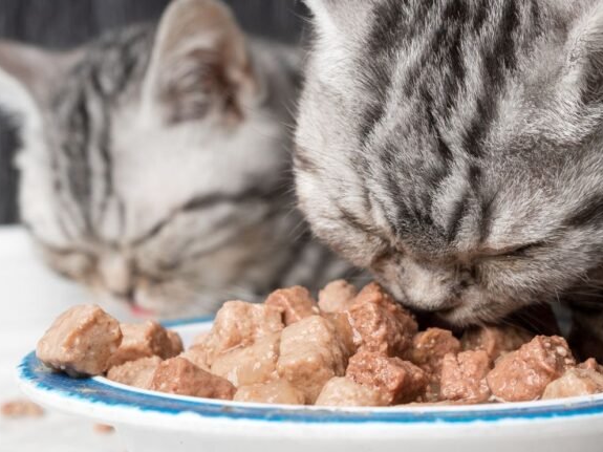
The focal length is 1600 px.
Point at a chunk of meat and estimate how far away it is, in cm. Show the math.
Location: (530, 368)
Opposite edges: (493, 390), (566, 346)
Size in pixels = √((566 − 493)² + (390 − 346)²) = 85 px
Real size ≈ 1.8 cm
Distance from the camera = focal length × real size / size in pixels = 1600 × 1.8 / 85 = 33.9 cm
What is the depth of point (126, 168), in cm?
49.9
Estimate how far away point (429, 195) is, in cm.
33.7
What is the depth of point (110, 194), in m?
0.501
